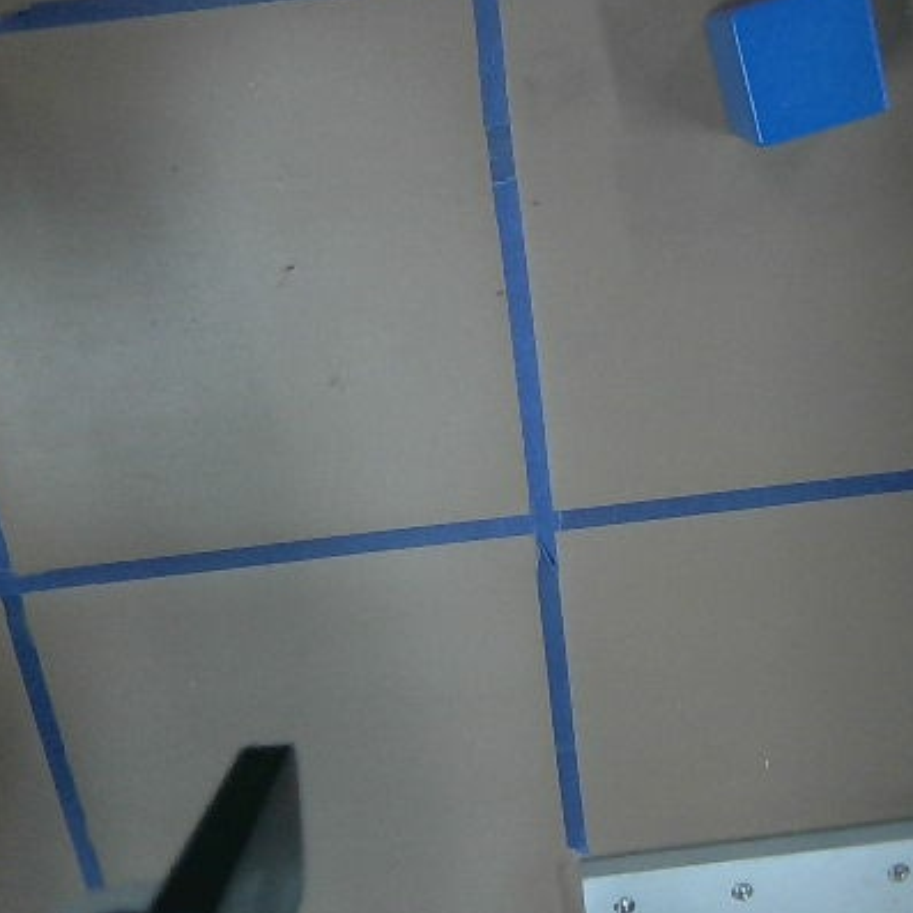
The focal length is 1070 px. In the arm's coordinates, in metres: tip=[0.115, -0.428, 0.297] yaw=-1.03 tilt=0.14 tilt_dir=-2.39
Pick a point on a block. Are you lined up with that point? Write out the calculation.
Block: at (796, 54)
Spot straight below the gripper: (543, 333)
Offset right in the image ≈ 0.091 m
Offset up in the image ≈ 0.110 m
Image right, in the arm's axes = (cos(yaw), sin(yaw)) = (cos(-1.03), sin(-1.03)) = (0.515, -0.857)
Image up, in the arm's axes = (-sin(yaw), cos(yaw)) = (0.857, 0.515)
Move = offset right × image right + offset up × image up = 0.091 × (0.515, -0.857) + 0.110 × (0.857, 0.515) = (0.141, -0.021) m
Target = tip + move = (0.115, -0.428) + (0.141, -0.021) = (0.256, -0.449) m
Distance to move = √(0.141² + (-0.021)²) = 0.143 m
Lined up (within 0.02 m)? 0.143 ≥ 0.02, so no
